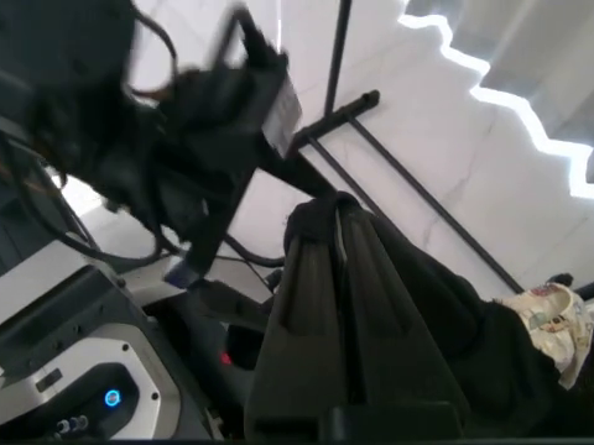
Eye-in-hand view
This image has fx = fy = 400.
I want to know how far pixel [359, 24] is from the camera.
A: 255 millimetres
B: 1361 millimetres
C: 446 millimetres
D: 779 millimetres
B
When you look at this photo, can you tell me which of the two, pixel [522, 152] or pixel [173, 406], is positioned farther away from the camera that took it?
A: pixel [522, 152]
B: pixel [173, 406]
A
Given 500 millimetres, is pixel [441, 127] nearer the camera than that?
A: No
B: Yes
A
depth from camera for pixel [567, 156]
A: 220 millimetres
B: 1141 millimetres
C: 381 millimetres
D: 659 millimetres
B
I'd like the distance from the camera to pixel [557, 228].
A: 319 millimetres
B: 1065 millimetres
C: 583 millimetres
B
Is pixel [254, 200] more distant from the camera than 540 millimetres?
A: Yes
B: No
A
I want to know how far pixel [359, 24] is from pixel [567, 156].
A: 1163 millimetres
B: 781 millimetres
B
